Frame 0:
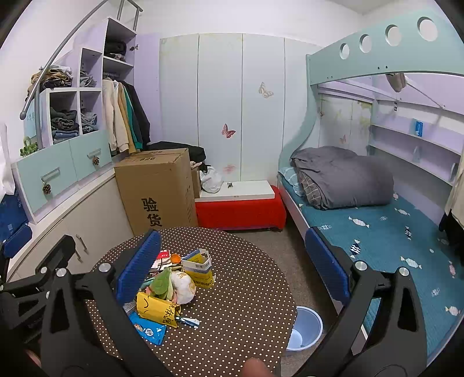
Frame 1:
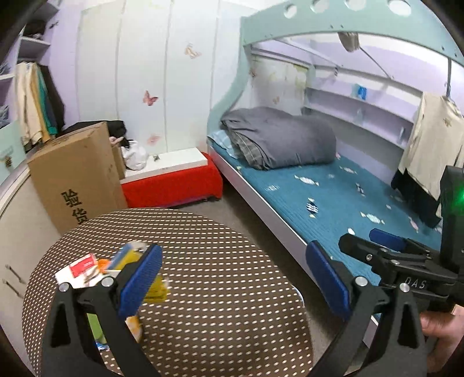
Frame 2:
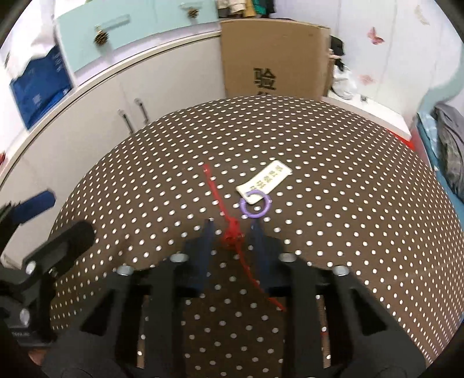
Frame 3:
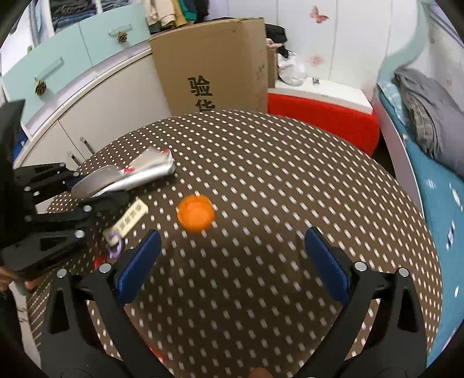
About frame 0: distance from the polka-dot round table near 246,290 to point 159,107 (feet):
5.2
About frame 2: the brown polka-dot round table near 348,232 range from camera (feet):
0.4
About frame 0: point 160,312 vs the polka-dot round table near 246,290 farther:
polka-dot round table near 246,290
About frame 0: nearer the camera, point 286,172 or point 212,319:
point 212,319
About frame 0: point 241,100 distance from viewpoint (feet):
4.9
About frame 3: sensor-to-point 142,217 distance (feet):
0.5
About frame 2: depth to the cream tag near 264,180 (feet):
0.5
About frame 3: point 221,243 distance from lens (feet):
0.4
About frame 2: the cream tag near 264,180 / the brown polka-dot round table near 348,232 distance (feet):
0.3
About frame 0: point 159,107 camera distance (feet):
4.7
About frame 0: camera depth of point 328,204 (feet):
3.7
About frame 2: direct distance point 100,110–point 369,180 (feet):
2.1
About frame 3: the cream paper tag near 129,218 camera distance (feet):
0.5
